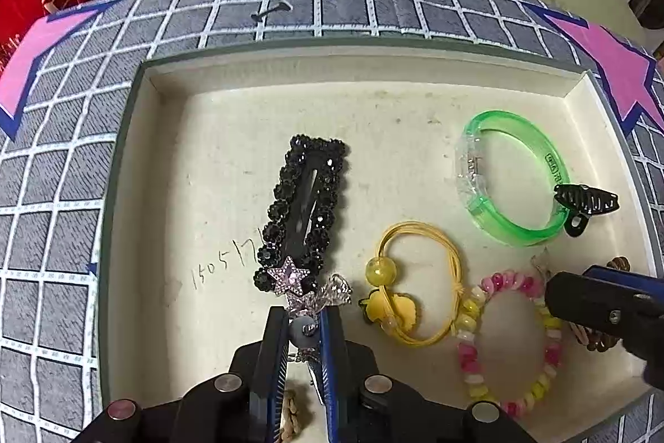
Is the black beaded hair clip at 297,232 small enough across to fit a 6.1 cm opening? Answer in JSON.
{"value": true}
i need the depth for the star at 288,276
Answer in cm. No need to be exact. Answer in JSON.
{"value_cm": 14}
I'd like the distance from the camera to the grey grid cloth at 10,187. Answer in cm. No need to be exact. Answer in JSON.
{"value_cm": 18}
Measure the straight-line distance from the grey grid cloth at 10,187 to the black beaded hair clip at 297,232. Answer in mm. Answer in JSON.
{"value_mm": 207}
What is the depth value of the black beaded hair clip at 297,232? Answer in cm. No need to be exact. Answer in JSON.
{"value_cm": 15}
